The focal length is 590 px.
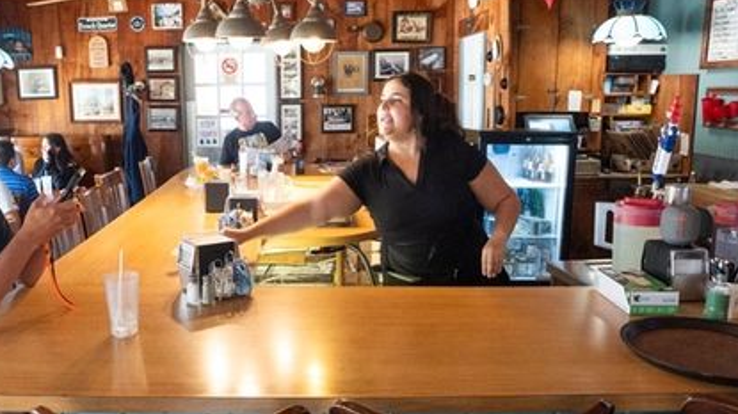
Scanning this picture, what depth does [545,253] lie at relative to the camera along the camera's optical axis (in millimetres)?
4141

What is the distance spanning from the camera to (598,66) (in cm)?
526

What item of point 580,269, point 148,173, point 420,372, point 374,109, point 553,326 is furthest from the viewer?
point 374,109

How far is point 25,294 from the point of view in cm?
161

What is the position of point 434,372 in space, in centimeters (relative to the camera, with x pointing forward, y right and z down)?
(123, 12, 33)

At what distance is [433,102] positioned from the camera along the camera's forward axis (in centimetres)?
234

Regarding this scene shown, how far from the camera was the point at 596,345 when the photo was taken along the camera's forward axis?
1.39 metres

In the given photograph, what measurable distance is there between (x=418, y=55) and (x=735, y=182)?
3.14 meters

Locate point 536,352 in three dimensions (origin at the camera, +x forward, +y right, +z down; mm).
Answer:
(1341, 345, 307)

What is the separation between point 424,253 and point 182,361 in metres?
1.26

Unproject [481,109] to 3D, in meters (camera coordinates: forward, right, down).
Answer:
(5.47, 0.97, -0.89)

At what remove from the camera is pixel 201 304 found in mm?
1531

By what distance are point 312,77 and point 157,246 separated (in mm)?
4449

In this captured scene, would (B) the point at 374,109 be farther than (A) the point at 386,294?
Yes

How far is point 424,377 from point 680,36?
16.1 feet

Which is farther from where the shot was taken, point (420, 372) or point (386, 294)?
point (386, 294)

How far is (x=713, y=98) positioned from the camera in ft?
15.3

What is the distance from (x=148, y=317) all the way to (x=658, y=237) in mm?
1408

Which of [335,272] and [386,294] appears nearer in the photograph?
[386,294]

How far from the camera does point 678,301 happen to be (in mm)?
1601

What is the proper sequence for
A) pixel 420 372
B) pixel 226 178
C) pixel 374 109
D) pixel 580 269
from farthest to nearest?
pixel 374 109 → pixel 226 178 → pixel 580 269 → pixel 420 372

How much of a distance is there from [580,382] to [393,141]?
1348 millimetres

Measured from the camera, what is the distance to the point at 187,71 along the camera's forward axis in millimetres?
6398
